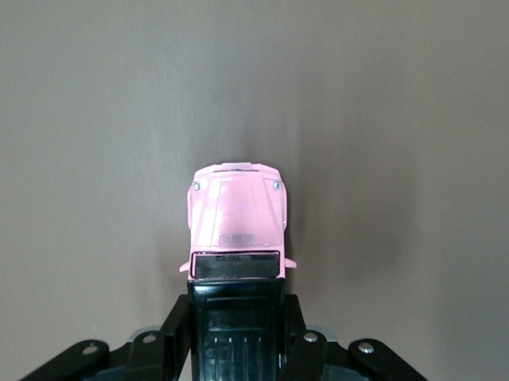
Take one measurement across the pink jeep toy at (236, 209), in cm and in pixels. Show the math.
True size ≈ 5.6 cm
Opposite edges: (235, 162), (238, 278)
Apparent size = sqrt((238 - 235)^2 + (278 - 162)^2) = 116 px
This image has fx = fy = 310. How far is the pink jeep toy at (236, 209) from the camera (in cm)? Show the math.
Distance from the camera = focal length * true size / apparent size = 310 * 5.6 / 116 = 15.0 cm
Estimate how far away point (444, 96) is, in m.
0.175
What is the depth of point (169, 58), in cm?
16.8
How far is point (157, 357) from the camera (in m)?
0.102
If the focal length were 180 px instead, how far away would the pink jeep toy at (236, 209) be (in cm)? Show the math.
Distance from the camera = focal length * true size / apparent size = 180 * 5.6 / 116 = 8.7 cm
